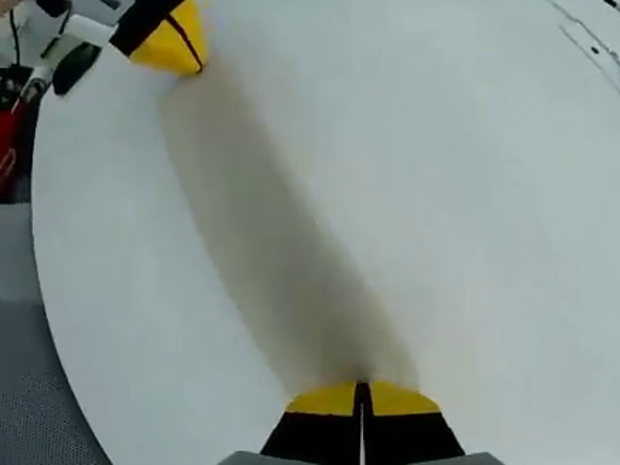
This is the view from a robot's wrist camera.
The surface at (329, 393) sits 0.097 m from the camera.
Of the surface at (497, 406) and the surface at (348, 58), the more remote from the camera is the surface at (348, 58).
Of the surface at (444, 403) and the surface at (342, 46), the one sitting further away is the surface at (342, 46).
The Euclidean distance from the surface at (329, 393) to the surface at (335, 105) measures 0.158 m.
